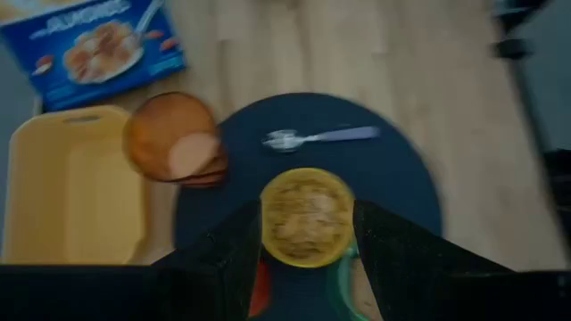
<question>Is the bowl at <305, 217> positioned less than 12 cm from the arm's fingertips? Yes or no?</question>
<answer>no</answer>
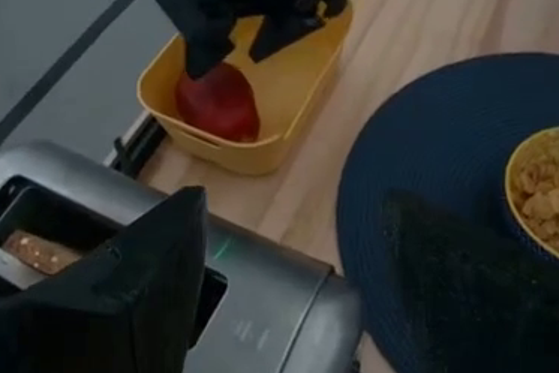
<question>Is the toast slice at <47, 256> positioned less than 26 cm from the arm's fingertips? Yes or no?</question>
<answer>yes</answer>
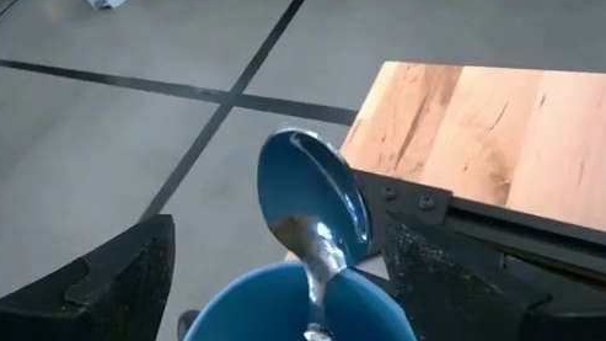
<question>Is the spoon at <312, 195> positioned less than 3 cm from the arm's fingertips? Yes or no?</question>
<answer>yes</answer>
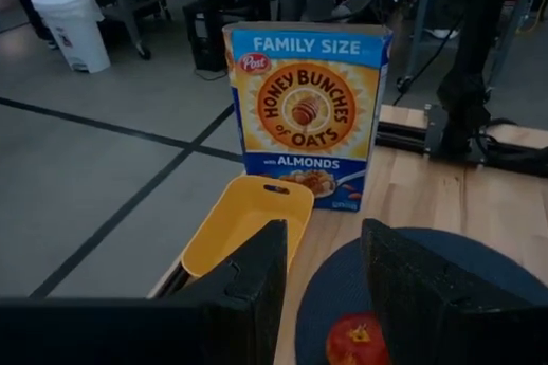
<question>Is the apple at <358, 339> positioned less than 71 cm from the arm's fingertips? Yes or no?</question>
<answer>yes</answer>
